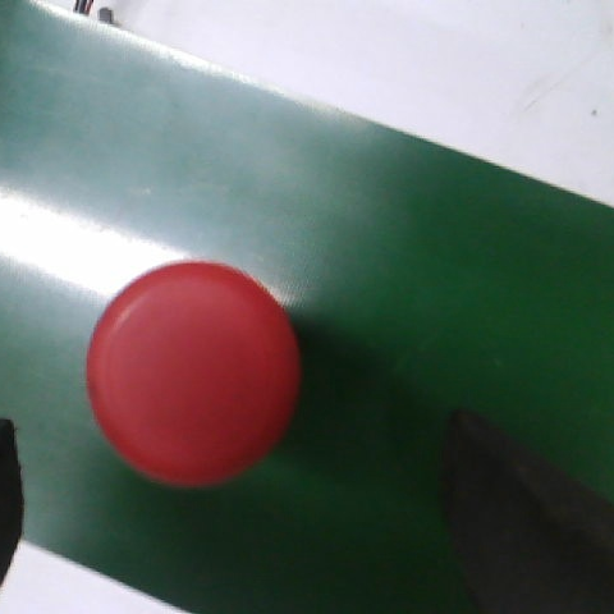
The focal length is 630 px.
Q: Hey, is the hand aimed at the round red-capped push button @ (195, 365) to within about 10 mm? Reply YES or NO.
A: NO
